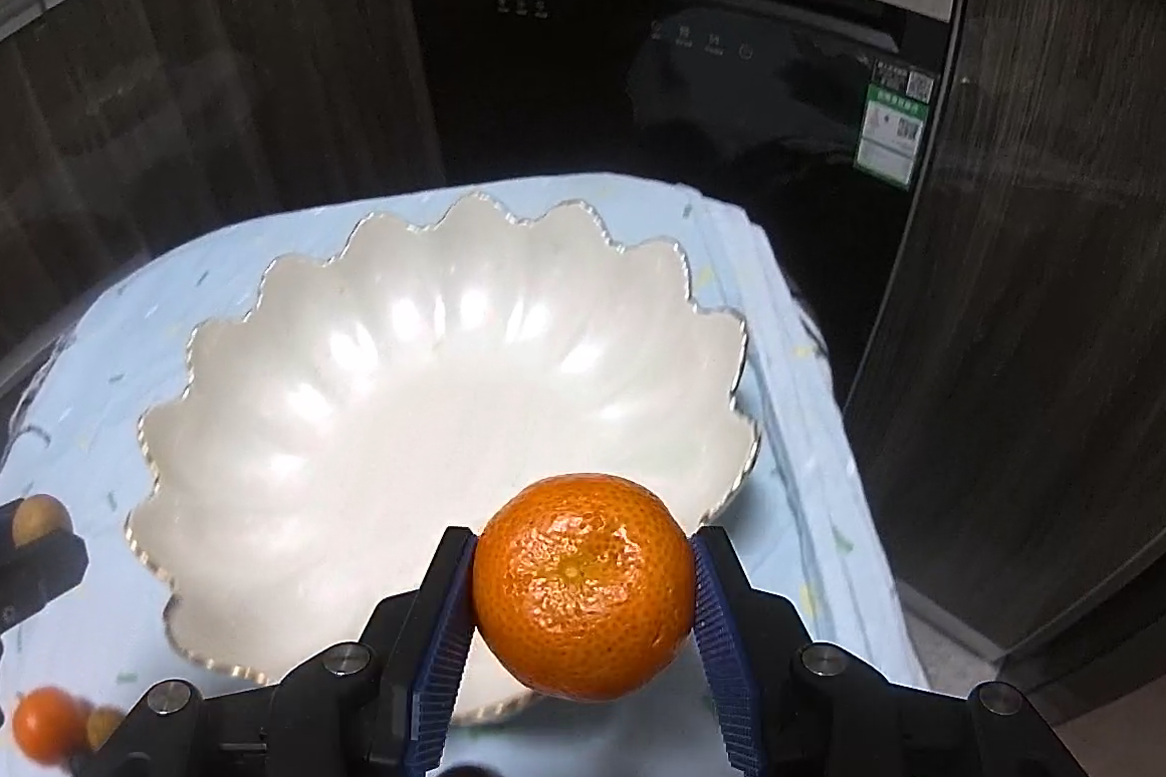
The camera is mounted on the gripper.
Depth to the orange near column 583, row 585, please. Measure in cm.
That's 9.2 centimetres.
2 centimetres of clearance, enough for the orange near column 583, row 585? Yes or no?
No
